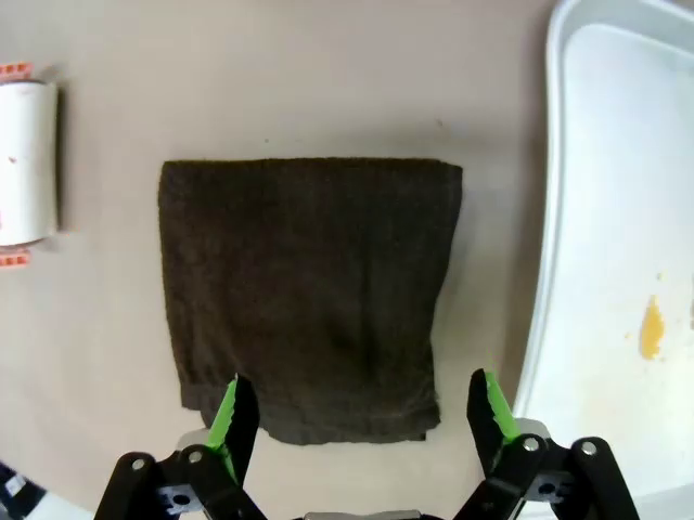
From the lens, pixel (294, 312) is about 20.8 centimetres away.
Measured from the camera, pixel (239, 382) is 13.3 centimetres away.
The range from the camera to pixel (45, 145) is 20.0 centimetres.
The estimated distance from pixel (111, 284) to pixel (486, 351) is 24.0 centimetres.
Pixel (181, 130) has a depth from the camera of 20.3 centimetres.
Relative to the camera, pixel (486, 351) sits at a depth of 20.5 centimetres.
